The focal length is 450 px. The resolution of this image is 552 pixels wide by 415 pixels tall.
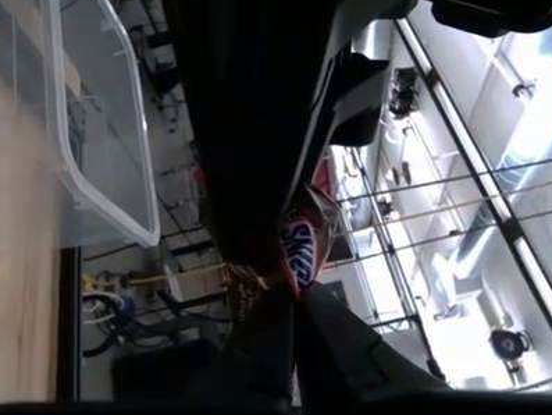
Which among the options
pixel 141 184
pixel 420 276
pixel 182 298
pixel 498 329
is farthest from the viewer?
pixel 420 276

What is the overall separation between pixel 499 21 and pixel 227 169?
110 millimetres

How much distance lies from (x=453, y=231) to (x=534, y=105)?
1409 mm

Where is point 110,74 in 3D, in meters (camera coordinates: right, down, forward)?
(-0.190, -0.152, 0.507)

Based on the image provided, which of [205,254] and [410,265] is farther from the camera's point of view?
[410,265]

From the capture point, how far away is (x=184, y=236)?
4.010 metres

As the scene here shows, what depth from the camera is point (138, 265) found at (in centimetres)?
315.6

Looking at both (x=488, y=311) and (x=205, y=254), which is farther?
(x=488, y=311)

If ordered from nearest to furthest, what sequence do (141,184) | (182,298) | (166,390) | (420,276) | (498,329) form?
(141,184), (166,390), (182,298), (498,329), (420,276)

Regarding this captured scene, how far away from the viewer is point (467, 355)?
4078mm

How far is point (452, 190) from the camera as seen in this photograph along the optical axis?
4243 mm

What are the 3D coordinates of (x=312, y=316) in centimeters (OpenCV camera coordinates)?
(0.6, 2.0, 8.3)

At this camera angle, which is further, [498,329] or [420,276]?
[420,276]

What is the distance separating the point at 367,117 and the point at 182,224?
405.6cm

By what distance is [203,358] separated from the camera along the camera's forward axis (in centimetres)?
238.9

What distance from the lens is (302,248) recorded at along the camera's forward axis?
4.18 inches

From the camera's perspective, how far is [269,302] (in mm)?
90

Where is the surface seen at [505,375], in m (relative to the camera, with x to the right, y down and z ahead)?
(1.928, 1.421, 3.927)

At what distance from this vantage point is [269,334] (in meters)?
0.075

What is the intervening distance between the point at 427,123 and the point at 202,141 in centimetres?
498.5

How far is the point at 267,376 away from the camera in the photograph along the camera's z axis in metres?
0.061

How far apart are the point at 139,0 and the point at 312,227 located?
5097 millimetres

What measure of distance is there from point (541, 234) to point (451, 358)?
1.322 m
